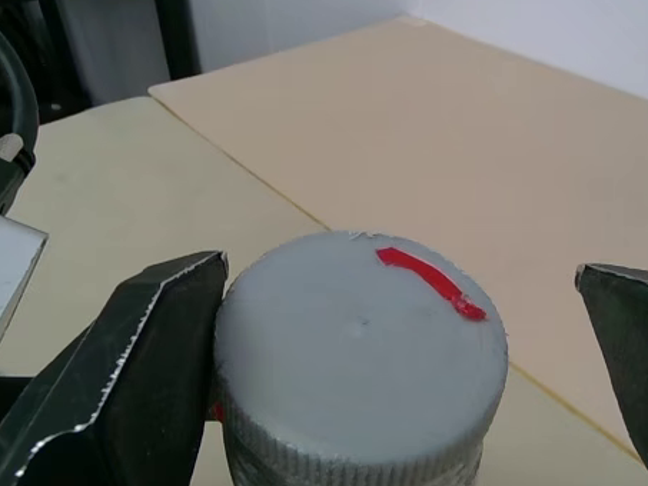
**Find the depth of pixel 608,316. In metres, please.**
About 0.086 m.

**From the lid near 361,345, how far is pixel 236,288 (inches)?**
About 0.9 in.

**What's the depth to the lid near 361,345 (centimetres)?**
About 8.1 cm.

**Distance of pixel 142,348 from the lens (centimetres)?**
About 6.6 cm.

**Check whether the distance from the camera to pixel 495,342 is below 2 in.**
No.

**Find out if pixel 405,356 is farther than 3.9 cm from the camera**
Yes.

